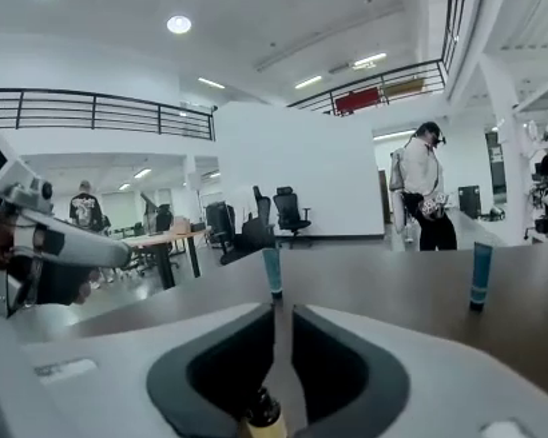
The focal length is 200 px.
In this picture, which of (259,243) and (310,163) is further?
(310,163)

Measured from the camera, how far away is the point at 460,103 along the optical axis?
106.13 inches

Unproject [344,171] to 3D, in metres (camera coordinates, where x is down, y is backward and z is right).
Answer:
(-0.855, -3.449, 1.267)

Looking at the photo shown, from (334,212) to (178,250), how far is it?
358.0 centimetres

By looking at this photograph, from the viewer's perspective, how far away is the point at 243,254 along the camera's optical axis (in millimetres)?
2114

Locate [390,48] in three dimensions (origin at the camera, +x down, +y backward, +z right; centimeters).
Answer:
(-605.7, -511.5, 410.1)

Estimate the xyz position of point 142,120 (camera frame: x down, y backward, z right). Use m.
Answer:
(-2.197, -3.884, -3.035)

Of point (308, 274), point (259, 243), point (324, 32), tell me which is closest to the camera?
point (308, 274)

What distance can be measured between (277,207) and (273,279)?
3.486 m

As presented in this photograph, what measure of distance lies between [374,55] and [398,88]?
3020mm

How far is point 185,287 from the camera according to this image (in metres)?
0.540

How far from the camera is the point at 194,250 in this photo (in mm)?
2303

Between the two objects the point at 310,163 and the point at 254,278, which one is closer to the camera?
the point at 254,278

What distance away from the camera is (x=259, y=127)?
4227 millimetres

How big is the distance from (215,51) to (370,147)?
18.105 ft

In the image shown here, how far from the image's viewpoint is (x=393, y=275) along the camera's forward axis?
426 millimetres

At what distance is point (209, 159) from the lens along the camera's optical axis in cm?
542.5

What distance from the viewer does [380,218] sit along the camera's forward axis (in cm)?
323.9

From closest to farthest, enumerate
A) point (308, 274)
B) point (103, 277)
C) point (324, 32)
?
1. point (308, 274)
2. point (103, 277)
3. point (324, 32)

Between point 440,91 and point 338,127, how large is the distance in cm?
287.0

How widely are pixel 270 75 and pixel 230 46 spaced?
2.213 m

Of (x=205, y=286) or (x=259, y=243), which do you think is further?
(x=259, y=243)

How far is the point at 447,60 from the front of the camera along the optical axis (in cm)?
274.4
